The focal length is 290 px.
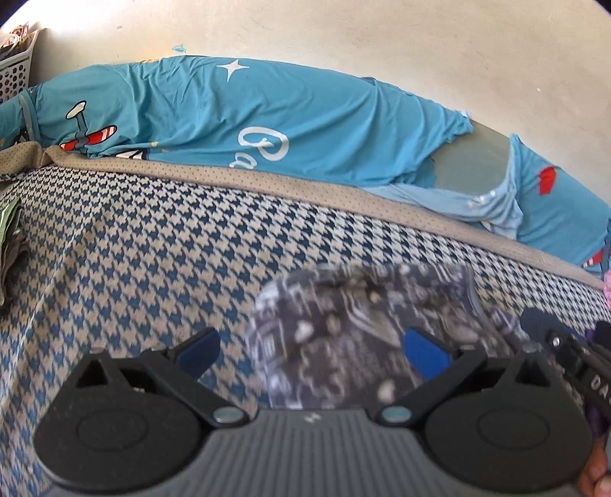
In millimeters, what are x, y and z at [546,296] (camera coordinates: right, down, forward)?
(379, 54, 341)

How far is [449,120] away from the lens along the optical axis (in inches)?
13.56

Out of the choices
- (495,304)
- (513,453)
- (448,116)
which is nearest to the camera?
(513,453)

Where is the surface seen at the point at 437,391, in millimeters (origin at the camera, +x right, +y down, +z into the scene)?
(35, 35, 67)

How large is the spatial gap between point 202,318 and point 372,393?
0.551ft

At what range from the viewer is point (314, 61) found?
0.377m

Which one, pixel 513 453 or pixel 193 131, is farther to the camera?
pixel 193 131

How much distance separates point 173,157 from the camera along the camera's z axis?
1.227 feet

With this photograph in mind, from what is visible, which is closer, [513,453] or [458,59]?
[513,453]

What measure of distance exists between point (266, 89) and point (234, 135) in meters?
0.082

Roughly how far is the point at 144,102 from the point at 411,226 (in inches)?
17.86

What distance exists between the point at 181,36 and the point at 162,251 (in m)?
0.402

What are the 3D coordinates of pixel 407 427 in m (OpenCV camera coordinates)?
(0.022, 0.039, 0.056)

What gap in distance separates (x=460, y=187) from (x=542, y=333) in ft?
1.074

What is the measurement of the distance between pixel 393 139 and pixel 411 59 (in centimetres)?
16.1

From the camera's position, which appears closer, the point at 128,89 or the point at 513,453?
the point at 513,453

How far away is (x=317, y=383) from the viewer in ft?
0.503

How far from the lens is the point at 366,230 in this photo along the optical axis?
14.26 inches

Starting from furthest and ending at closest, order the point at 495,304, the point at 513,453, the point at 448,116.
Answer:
the point at 448,116 → the point at 495,304 → the point at 513,453

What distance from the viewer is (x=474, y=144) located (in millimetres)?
354

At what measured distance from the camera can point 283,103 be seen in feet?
1.152

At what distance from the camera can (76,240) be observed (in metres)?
0.257

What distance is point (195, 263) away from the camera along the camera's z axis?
28.3 cm
